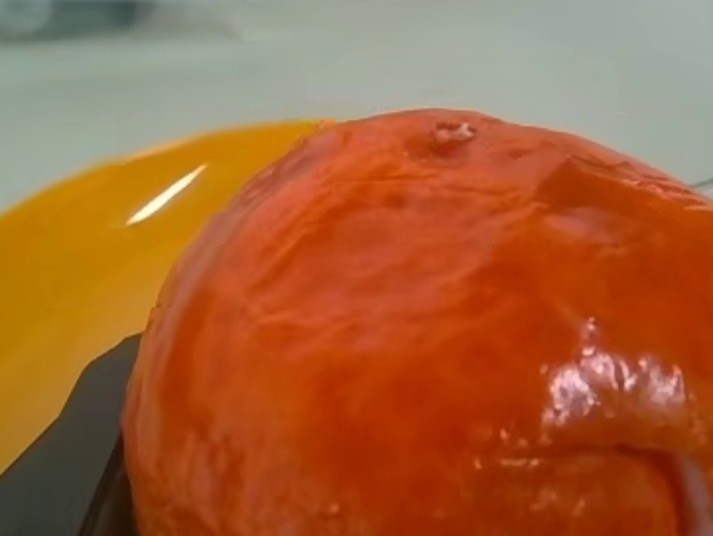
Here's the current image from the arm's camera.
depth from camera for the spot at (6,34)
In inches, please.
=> 10.8
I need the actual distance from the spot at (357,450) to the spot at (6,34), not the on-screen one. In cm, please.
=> 27.2
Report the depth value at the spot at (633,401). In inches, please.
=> 2.1
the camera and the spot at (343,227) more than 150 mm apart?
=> No.
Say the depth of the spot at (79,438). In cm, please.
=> 6.8
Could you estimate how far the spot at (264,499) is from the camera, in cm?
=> 5.4
